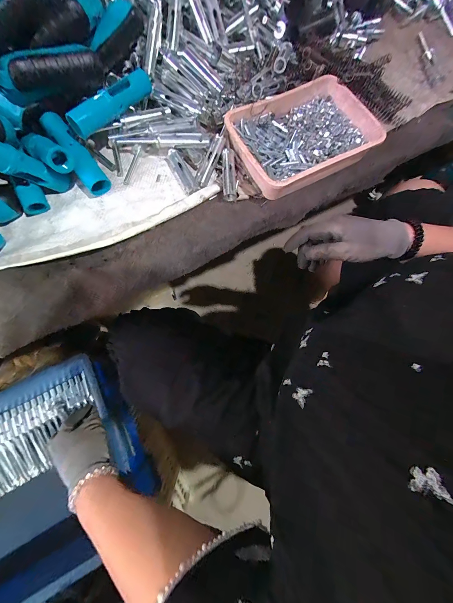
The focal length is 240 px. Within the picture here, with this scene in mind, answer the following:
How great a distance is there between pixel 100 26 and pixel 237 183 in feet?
0.932

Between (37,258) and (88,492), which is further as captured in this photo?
(88,492)

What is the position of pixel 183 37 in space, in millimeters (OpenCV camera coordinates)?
(-64, -394, 329)

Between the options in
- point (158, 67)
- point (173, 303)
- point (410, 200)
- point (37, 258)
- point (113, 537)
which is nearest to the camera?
point (37, 258)

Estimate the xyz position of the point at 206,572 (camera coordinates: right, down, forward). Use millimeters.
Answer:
(-20, 270, 262)

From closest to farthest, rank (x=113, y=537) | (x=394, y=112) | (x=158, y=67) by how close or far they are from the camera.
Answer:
1. (x=113, y=537)
2. (x=158, y=67)
3. (x=394, y=112)

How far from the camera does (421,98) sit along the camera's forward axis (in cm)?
39.1

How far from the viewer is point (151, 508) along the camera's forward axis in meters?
0.322

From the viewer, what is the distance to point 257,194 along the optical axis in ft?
1.107

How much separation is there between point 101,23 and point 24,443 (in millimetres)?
698

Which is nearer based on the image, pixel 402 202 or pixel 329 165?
pixel 329 165

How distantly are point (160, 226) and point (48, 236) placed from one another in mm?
141

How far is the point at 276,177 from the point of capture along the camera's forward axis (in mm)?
325

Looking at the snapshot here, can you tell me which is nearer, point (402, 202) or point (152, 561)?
point (152, 561)

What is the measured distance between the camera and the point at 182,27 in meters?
0.330

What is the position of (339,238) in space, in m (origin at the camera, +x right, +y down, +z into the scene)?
(0.161, -0.094, 0.339)

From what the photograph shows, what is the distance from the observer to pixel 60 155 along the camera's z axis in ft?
0.900

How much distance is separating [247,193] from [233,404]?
0.310 m

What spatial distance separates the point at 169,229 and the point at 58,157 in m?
0.151

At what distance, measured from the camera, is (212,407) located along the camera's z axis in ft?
1.217

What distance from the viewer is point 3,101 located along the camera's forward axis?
270 mm

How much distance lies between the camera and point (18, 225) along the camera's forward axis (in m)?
0.311

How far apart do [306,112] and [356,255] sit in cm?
24.3
